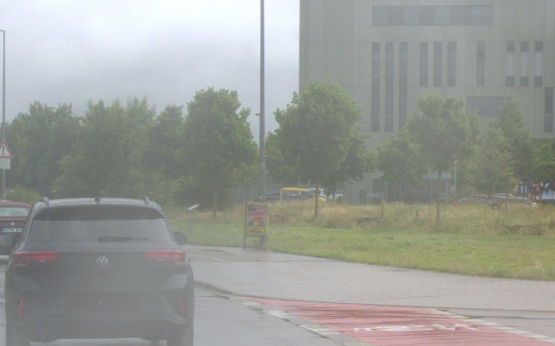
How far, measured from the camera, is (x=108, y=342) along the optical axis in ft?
52.3

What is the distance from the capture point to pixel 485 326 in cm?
2169

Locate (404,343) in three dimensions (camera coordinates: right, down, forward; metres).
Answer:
(1.35, 1.80, 19.16)

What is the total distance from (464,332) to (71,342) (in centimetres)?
617

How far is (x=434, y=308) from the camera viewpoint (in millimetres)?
24876

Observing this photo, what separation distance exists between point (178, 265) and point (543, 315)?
8670mm

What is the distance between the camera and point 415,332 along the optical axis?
67.9 ft

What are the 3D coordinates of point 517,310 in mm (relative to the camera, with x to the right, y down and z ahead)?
(3228, 1835, 24339)

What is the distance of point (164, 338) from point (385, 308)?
934 cm

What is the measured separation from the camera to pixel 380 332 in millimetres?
20840

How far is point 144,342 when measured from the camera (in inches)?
629

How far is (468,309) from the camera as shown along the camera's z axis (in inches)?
971

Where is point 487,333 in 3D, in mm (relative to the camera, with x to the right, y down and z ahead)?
(2392, 1809, 20527)

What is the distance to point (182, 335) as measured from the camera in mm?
15997

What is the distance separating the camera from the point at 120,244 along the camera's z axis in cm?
1592

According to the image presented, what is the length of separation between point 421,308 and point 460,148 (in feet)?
152
